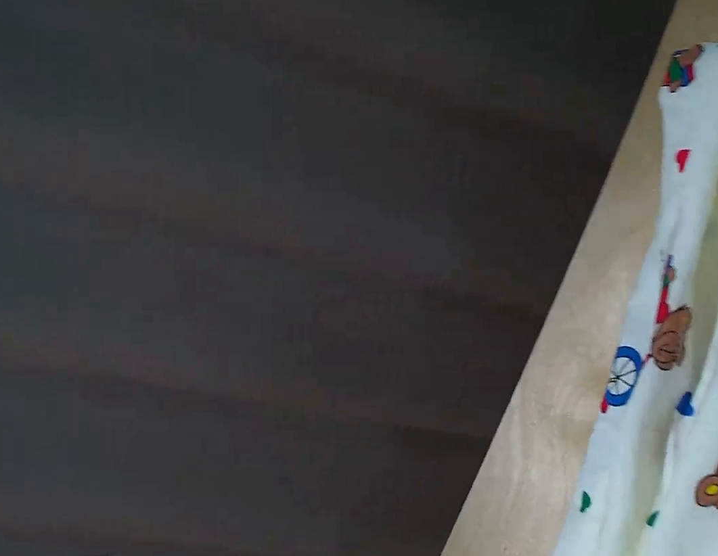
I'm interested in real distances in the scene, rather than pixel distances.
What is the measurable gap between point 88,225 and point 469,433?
62.4cm

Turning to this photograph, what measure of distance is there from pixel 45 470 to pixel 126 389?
0.161m

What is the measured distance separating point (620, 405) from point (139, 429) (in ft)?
2.364

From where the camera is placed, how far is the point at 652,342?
238 mm

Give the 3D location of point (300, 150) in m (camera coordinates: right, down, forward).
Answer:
(-0.067, -0.153, 0.794)

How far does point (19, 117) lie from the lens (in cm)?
69.5

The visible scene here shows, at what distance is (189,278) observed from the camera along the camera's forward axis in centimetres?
80.5

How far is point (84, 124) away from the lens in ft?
2.348

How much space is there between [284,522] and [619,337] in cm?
78.4

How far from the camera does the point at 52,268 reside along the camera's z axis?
0.756 meters

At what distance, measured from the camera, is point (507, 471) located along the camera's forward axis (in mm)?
338

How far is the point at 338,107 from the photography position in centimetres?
79.1

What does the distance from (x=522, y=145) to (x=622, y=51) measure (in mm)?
181

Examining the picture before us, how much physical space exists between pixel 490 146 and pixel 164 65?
405 mm

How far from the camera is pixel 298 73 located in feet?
2.506

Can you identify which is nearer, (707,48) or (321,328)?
(707,48)

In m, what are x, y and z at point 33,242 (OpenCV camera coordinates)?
(-0.372, -0.048, 0.741)

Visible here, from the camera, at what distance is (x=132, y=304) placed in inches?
31.26

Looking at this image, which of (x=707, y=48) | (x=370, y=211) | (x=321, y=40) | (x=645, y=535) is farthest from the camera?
(x=370, y=211)

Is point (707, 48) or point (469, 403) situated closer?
point (707, 48)

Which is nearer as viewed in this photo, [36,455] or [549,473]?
[549,473]

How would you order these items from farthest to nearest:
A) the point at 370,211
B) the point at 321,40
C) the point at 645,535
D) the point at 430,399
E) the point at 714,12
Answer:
the point at 430,399 → the point at 370,211 → the point at 321,40 → the point at 714,12 → the point at 645,535

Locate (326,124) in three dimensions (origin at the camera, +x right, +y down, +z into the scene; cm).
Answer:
(-3.7, -18.2, 79.3)
